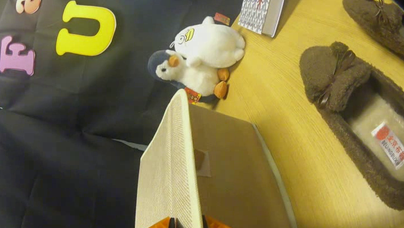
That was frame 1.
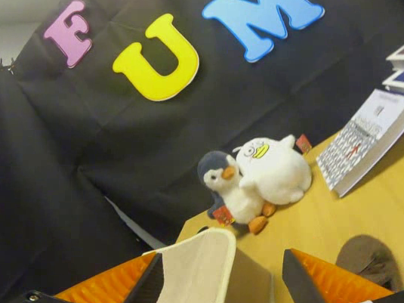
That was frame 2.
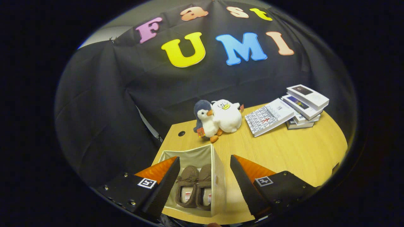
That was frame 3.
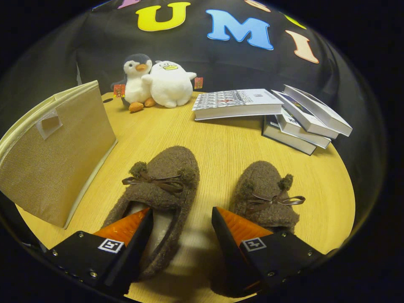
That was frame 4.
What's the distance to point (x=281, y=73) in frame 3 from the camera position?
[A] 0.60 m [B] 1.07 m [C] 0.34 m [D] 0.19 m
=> A
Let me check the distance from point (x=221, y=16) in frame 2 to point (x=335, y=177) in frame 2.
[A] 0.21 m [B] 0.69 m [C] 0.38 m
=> B
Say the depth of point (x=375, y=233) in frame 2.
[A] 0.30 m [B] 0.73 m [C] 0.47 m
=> A
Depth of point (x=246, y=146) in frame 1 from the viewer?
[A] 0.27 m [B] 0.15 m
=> A
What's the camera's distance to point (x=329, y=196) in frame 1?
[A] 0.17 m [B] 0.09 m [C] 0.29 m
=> A
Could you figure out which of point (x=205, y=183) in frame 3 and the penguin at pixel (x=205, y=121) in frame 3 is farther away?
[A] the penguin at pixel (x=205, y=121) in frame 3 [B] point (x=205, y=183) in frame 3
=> A
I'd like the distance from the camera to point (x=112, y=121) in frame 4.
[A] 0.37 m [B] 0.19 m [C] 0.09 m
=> A
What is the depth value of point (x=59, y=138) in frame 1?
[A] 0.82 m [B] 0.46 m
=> A
